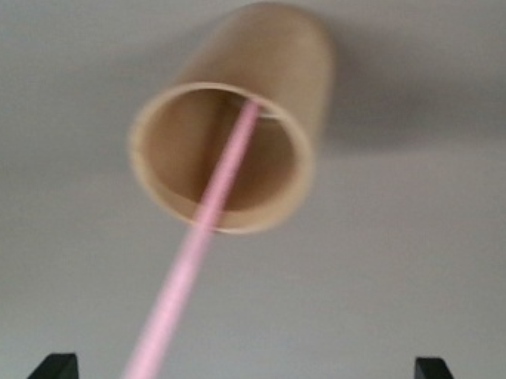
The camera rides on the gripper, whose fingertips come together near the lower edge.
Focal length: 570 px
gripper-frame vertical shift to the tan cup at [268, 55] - 9.9 centimeters up
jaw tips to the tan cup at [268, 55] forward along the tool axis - 15.1 centimeters
